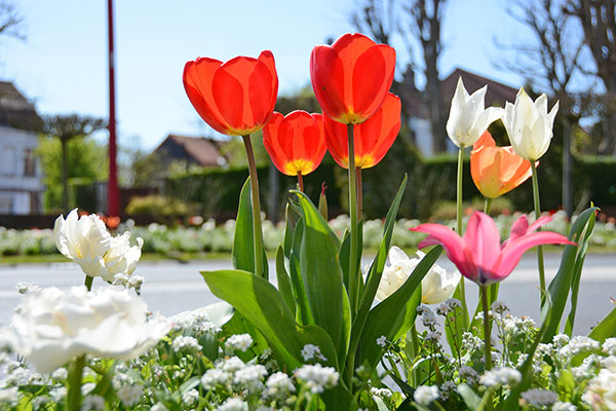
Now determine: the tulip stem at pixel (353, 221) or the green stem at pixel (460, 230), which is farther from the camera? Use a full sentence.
In terms of distance to the camera, between the tulip stem at pixel (353, 221) and the green stem at pixel (460, 230) the larger belongs to the green stem.

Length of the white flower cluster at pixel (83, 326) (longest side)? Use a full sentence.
Lengthwise, the white flower cluster at pixel (83, 326) comes in at around 10.3 cm.

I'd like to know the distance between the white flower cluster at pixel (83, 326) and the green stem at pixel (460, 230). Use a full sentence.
The straight-line distance between the white flower cluster at pixel (83, 326) and the green stem at pixel (460, 230) is 39.8 cm.

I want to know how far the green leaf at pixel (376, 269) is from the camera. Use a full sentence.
The green leaf at pixel (376, 269) has a depth from the camera of 77.7 cm.

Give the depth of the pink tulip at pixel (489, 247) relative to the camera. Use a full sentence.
The pink tulip at pixel (489, 247) lies at roughly 68.8 cm from the camera.

